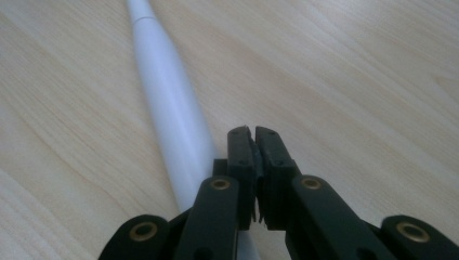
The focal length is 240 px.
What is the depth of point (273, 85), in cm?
14.6
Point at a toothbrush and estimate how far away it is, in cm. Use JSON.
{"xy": [172, 116], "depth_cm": 9.9}
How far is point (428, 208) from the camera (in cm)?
12.7
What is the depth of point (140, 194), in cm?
12.1
